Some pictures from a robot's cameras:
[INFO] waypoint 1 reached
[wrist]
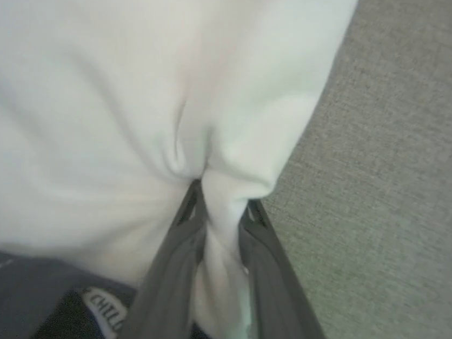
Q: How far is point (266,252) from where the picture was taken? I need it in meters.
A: 0.072 metres
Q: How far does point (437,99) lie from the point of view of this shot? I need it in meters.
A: 0.110 metres
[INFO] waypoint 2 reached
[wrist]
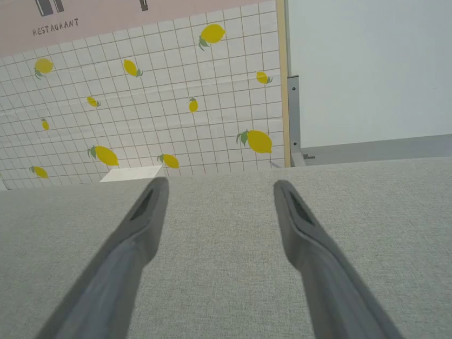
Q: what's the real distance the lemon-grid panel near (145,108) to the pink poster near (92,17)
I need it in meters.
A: 0.321 metres
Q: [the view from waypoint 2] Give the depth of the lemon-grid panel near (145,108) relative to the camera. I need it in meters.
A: 0.909 metres
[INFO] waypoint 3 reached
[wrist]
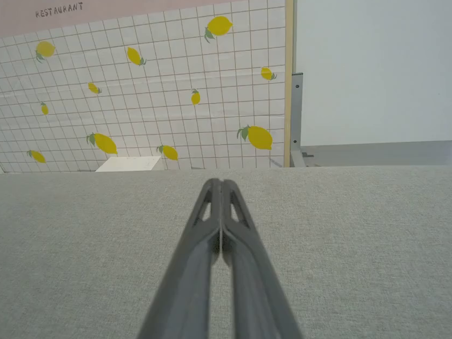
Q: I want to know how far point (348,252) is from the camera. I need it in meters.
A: 0.260 metres
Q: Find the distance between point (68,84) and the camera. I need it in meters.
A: 0.907 metres
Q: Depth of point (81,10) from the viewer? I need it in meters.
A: 0.778 metres
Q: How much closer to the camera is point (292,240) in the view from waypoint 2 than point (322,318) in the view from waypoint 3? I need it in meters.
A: 0.115 metres
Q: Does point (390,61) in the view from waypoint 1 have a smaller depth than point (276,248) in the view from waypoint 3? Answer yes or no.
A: Yes
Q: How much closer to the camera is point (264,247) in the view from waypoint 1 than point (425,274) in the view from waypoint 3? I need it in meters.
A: 0.159 metres
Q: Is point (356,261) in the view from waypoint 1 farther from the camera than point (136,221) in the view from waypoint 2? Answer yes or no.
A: Yes
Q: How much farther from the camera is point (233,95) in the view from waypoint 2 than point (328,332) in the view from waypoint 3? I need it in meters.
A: 0.655 metres
